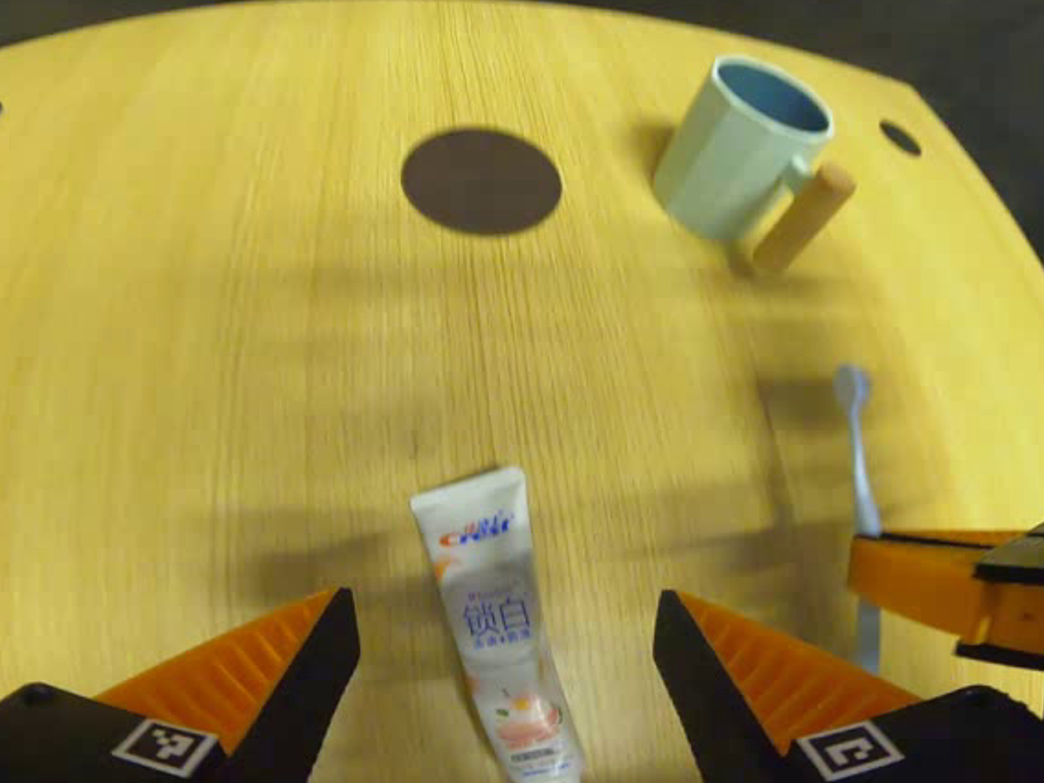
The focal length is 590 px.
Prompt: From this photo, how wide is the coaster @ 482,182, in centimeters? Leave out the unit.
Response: 10

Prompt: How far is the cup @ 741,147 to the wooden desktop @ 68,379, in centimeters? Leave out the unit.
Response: 39

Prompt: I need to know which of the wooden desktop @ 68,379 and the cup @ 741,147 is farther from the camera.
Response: cup

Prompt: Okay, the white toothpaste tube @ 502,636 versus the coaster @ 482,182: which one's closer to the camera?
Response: white toothpaste tube

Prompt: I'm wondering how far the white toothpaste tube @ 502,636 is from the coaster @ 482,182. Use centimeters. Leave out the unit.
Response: 28

